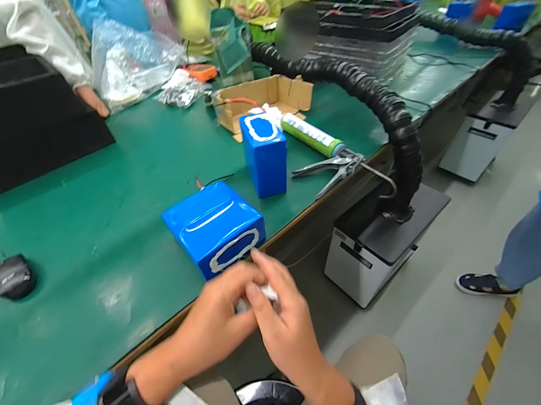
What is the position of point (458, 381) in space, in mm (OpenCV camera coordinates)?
(720, 688, 919)

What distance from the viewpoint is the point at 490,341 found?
101.8cm

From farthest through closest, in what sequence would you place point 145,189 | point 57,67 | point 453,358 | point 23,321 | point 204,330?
point 453,358 → point 57,67 → point 145,189 → point 23,321 → point 204,330

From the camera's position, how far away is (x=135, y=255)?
51.0cm

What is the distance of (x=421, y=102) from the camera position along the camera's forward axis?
0.876 m

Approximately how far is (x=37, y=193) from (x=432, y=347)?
59.16 inches

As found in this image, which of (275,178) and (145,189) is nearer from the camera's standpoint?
(275,178)

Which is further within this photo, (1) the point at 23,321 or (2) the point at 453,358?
(2) the point at 453,358

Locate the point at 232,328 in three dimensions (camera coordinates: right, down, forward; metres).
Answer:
(-0.041, 0.135, 0.257)

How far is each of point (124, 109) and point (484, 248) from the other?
1828mm

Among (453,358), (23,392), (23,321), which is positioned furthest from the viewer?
(453,358)

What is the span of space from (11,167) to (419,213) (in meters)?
1.300

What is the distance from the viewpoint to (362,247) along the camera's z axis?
32.85 inches

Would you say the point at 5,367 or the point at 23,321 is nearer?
the point at 5,367

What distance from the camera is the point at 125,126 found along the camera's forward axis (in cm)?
91.7

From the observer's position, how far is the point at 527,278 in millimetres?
1076

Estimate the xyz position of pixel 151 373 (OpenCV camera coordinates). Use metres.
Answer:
(-0.116, 0.167, 0.234)

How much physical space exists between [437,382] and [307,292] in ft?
1.969

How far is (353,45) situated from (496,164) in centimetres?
160.9

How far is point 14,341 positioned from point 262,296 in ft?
1.458

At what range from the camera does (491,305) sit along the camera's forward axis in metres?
1.120

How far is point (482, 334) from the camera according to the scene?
102.3cm

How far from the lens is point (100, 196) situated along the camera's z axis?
2.076ft
